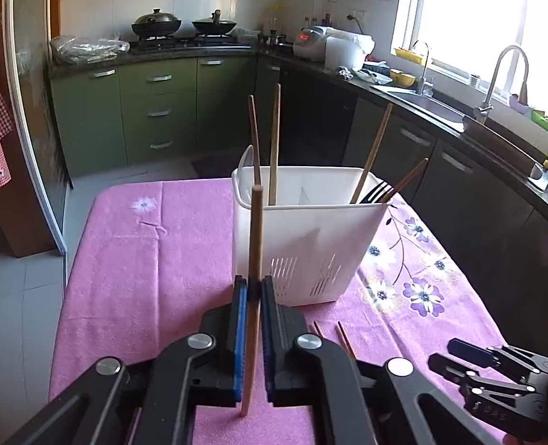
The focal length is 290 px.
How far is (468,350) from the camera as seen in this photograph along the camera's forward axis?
0.225 metres

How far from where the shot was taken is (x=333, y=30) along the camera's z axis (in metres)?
1.235

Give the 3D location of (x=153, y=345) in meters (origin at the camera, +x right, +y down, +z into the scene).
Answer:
(-0.126, 0.134, 0.274)

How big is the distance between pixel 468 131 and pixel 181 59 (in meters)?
1.490

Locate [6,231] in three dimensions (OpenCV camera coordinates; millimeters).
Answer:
(-1266, 55, 954)

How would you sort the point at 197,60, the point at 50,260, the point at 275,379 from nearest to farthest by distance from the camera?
the point at 275,379
the point at 50,260
the point at 197,60

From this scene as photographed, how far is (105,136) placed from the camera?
1.480m

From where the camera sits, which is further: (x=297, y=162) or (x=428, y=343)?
(x=297, y=162)

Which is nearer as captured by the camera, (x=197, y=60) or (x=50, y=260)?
(x=50, y=260)

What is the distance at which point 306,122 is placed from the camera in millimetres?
1438

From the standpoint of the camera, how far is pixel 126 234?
1.287ft

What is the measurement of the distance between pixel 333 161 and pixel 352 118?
25.3cm

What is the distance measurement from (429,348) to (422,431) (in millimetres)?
333

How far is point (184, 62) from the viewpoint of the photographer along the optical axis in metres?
1.448

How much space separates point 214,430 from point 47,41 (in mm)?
1941

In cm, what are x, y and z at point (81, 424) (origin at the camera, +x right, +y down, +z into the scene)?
(-4.0, 4.5, 4.1)

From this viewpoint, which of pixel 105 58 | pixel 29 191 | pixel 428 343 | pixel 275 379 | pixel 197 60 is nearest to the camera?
pixel 275 379

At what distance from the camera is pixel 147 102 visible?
4.901ft

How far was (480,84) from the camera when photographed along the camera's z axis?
3.535 feet

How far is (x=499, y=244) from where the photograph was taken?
2.336ft

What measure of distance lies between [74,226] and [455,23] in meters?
2.400

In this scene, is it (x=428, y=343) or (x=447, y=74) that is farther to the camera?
(x=447, y=74)

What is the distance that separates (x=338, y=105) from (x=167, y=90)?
39.29 inches
